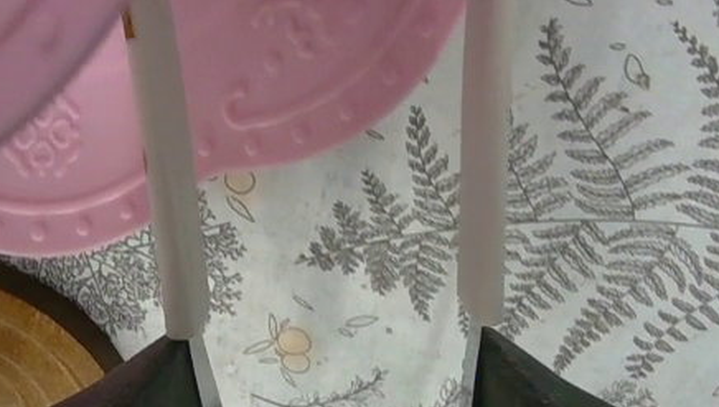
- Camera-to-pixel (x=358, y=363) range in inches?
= 8.4
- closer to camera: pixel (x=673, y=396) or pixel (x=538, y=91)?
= pixel (x=538, y=91)
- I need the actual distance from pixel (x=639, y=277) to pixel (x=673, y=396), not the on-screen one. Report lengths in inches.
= 1.7
